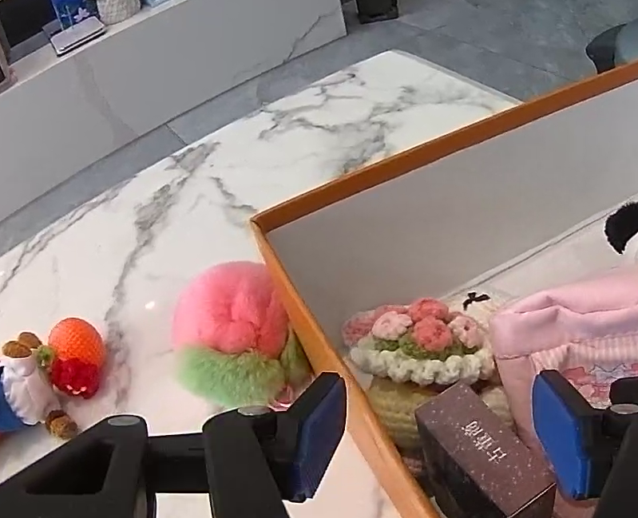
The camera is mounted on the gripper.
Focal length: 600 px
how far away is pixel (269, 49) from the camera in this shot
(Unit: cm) Pixel (269, 49) sits about 167.7 cm away.
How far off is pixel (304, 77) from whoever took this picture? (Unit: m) Depth: 1.632 m.
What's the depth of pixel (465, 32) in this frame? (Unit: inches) Roughly 65.0 in.
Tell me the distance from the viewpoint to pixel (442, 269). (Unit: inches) Around 13.9 in.
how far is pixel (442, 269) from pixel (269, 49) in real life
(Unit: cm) That's roughly 147.9 cm.
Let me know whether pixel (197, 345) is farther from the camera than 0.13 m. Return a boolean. true
